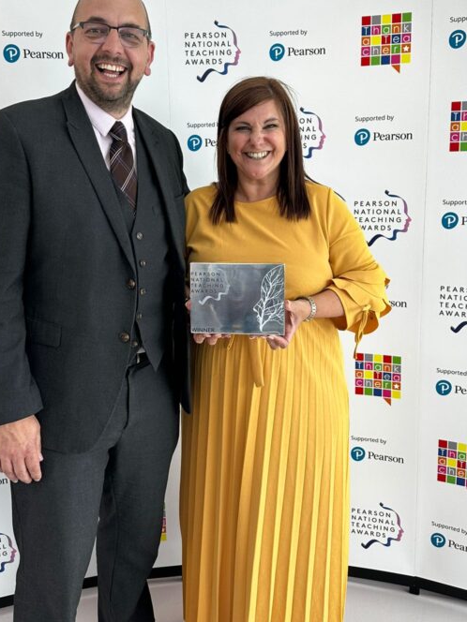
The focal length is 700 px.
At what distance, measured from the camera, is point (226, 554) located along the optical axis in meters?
2.23

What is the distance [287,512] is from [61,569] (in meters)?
0.68

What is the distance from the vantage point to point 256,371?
2.03 metres

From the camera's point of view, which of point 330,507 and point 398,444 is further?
point 398,444

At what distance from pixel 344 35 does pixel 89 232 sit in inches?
55.6

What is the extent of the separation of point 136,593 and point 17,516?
563 millimetres

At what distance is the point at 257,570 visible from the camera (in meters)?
2.15

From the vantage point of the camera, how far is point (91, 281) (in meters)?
1.86

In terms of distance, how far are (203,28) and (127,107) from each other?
2.87 ft

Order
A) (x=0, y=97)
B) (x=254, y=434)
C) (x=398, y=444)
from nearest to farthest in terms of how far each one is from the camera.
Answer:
(x=254, y=434)
(x=0, y=97)
(x=398, y=444)

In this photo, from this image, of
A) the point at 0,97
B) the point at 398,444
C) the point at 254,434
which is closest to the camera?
the point at 254,434

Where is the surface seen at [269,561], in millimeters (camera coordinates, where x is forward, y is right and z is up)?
(2161, 108, -758)

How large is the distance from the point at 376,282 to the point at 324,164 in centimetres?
80

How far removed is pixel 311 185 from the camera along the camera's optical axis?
2.14 metres

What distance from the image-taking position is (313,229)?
6.81ft

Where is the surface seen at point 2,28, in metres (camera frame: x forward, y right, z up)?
(2.42, -0.83, 1.02)

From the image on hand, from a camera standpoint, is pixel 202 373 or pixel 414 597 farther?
pixel 414 597

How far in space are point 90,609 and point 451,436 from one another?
1.64 m

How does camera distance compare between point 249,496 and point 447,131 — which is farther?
point 447,131

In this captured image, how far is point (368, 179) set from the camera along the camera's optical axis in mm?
2742

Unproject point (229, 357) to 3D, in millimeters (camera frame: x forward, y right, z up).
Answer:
(2081, -13, -136)

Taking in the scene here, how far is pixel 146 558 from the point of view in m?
2.36

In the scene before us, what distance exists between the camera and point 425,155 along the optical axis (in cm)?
266
